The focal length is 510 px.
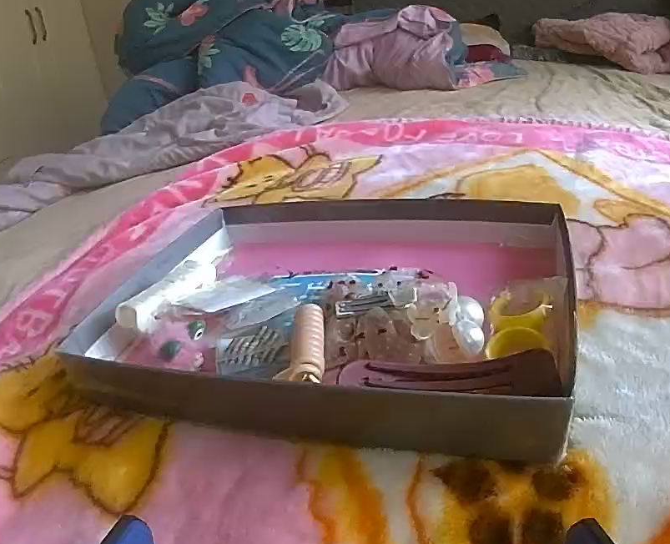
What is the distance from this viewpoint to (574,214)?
17.19 inches

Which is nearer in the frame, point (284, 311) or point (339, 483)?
point (339, 483)

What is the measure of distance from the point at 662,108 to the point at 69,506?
1.168 meters

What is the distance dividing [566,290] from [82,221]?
75.6cm

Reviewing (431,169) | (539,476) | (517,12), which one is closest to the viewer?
(539,476)

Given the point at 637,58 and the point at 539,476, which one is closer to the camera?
the point at 539,476

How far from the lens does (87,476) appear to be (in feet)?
0.825

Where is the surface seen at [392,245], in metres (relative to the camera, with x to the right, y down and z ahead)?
(0.047, -0.022, 0.420)

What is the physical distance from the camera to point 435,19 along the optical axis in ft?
3.974

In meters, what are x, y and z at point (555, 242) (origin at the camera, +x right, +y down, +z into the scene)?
(0.170, -0.029, 0.375)

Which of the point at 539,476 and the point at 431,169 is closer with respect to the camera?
the point at 539,476

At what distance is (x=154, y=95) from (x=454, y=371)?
130.8 cm

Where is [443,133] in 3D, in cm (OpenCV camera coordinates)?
(15.5, -21.0, 72.9)

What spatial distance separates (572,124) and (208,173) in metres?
0.545

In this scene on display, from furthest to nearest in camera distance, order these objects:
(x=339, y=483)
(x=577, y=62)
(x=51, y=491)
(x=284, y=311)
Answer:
(x=577, y=62)
(x=284, y=311)
(x=51, y=491)
(x=339, y=483)

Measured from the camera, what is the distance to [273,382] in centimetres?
23.0

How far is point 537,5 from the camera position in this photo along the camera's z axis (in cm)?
168.7

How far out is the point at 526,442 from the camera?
0.201 m

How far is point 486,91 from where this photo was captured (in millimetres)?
1141

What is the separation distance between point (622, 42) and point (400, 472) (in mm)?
1611

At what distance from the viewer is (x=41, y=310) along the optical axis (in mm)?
462

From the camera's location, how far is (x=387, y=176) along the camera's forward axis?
58.4cm

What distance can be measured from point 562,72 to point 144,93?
3.814ft
